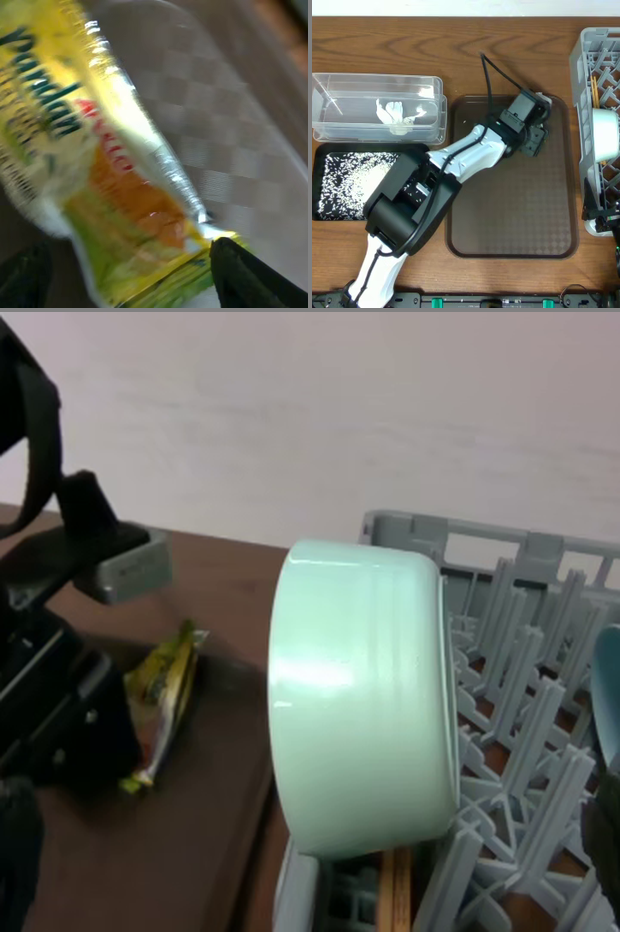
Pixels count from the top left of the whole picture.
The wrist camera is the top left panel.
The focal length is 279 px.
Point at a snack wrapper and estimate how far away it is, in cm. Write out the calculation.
Location: (84, 162)
Edges: (6, 192), (140, 103)
Apparent span = √((140 - 6)² + (192 - 103)²) = 161 px
Real span ≈ 5.2 cm
Distance = focal length × real span / apparent span = 279 × 5.2 / 161 = 9.0 cm
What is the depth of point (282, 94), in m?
0.12
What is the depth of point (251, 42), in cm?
12.6
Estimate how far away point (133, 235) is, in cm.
8.7
